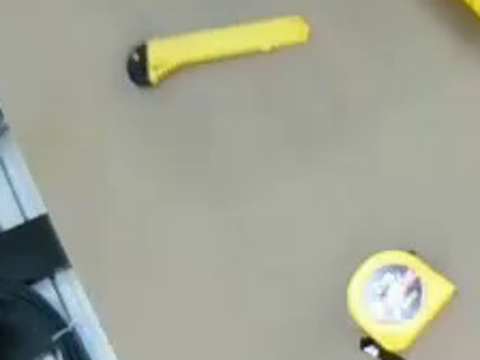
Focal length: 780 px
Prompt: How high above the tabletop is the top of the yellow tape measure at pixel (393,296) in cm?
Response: About 2.2 centimetres.

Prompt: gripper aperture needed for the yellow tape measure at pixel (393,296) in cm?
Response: About 5.9 centimetres.

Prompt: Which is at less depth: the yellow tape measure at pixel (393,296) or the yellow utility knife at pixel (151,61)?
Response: The yellow tape measure.

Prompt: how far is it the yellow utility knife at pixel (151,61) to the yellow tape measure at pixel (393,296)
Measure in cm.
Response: About 26.1 centimetres.

